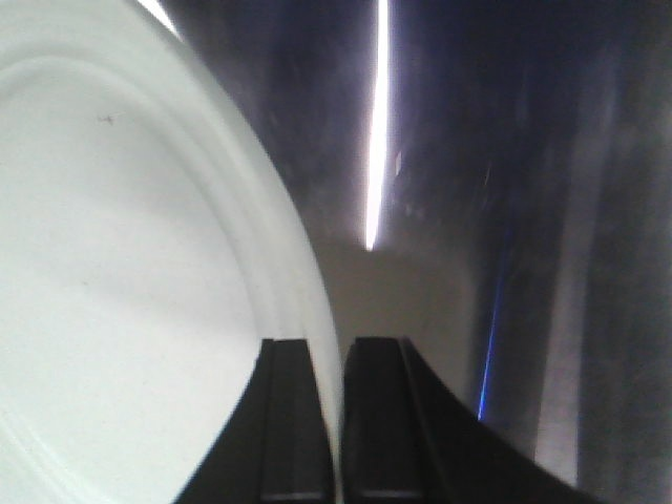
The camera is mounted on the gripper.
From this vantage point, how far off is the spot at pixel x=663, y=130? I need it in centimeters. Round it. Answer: 23 centimeters
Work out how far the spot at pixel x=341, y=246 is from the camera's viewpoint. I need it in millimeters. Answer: 260 millimeters
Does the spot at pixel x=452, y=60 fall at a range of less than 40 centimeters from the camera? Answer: yes
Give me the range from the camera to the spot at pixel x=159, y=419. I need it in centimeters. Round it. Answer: 16 centimeters
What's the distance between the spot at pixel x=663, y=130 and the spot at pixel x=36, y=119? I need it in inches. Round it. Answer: 10 inches
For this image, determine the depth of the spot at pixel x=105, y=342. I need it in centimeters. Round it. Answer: 16 centimeters
